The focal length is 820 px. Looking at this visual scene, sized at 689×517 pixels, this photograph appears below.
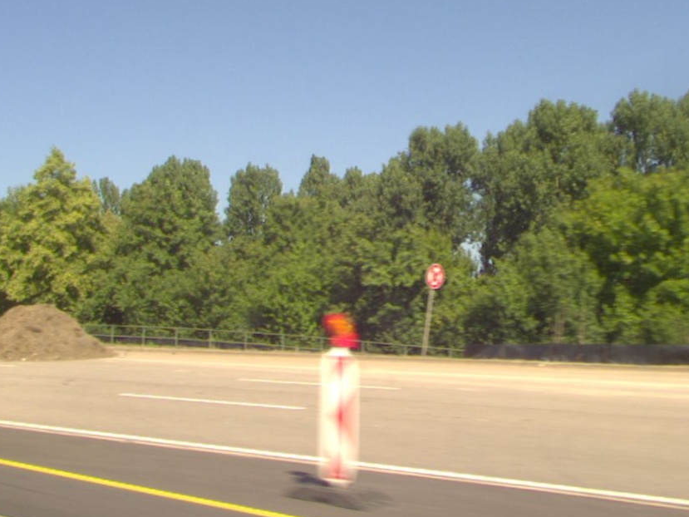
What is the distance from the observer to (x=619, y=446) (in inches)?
402

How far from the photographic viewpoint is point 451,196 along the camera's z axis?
66.8 metres

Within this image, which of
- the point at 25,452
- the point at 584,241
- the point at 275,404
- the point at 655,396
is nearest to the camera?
the point at 25,452

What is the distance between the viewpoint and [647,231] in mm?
30193

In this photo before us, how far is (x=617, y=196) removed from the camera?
107ft

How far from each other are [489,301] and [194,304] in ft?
50.9

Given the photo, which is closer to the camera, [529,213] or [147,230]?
[147,230]

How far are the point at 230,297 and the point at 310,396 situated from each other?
2693 centimetres

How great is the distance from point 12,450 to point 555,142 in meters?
54.5

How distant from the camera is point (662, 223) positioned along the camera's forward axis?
104ft

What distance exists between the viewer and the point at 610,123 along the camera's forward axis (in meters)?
70.6

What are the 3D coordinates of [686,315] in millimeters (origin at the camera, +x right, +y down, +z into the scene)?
(12843, 2066, 30639)

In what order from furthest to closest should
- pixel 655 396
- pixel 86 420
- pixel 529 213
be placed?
pixel 529 213 → pixel 655 396 → pixel 86 420

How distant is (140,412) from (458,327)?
22.7 metres

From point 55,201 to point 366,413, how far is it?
37034 mm

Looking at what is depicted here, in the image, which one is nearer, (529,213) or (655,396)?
(655,396)

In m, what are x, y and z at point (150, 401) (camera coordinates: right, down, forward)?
(-3.51, 2.51, 14.69)

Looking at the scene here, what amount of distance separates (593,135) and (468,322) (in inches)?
1358

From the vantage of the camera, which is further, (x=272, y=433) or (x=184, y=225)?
(x=184, y=225)

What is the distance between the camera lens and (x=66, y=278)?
143 ft

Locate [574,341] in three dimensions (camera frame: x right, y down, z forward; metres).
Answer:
(8.07, 2.79, 28.55)

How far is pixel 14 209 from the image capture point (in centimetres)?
5296

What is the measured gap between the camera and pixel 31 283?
4413 centimetres
